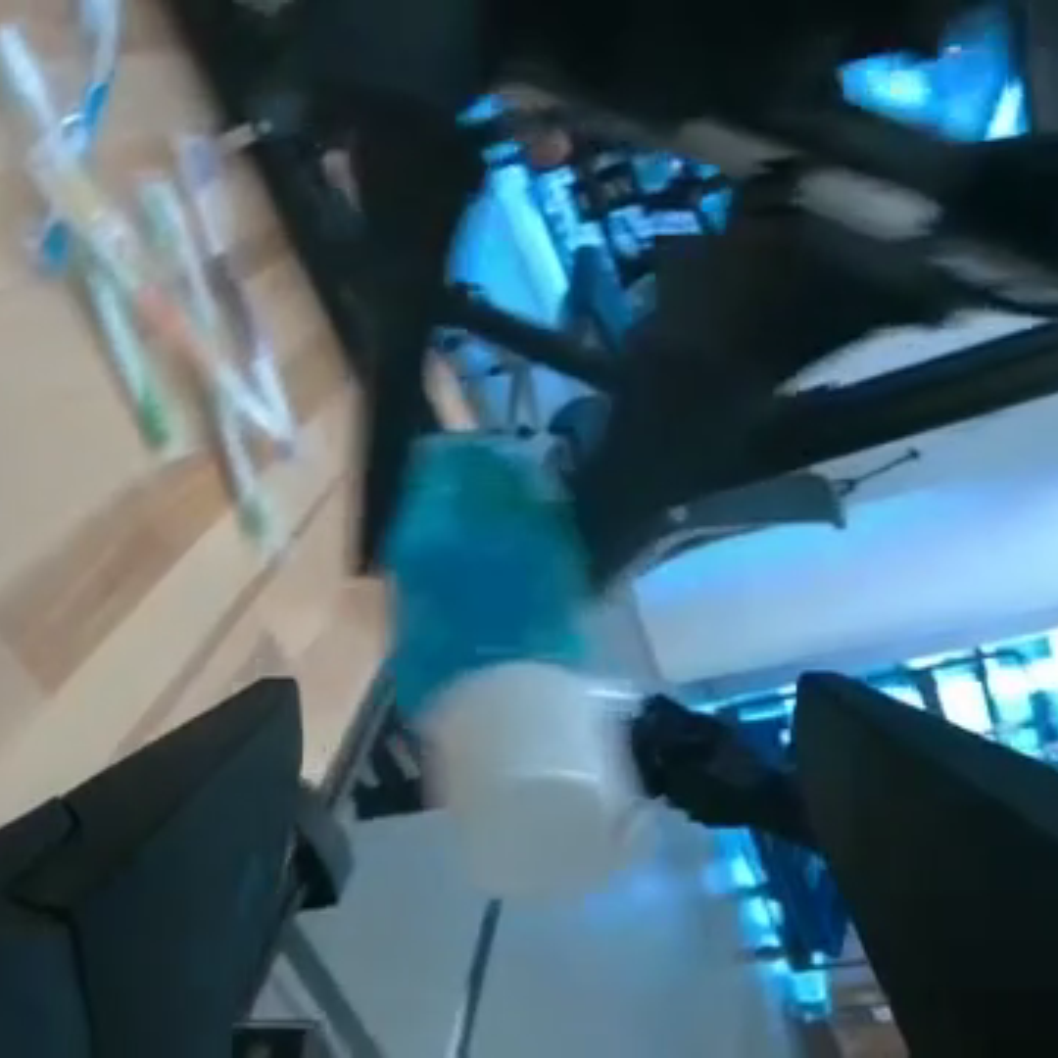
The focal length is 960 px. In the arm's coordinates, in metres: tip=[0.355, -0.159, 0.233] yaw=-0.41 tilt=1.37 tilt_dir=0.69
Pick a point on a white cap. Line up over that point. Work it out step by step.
White cap: pixel (530, 768)
Spot straight below the gripper: (522, 713)
Error right in the picture ≈ 0.001 m
Error up in the picture ≈ -0.007 m
Picture right, in the arm's axes = (cos(yaw), sin(yaw)) = (cos(-0.41), sin(-0.41)) = (0.917, -0.399)
Picture up, in the arm's axes = (-sin(yaw), cos(yaw)) = (0.399, 0.917)
Move = error right · picture right + error up · picture up = 0.001 · (0.917, -0.399) + (-0.007) · (0.399, 0.917) = (-0.002, -0.007) m
New position = tip + move = (0.355, -0.159) + (-0.002, -0.007) = (0.353, -0.166) m
Length of the move = √((-0.002)² + (-0.007)²) = 0.007 m
Already lined up (within 0.02 m)? 0.007 < 0.02, so yes
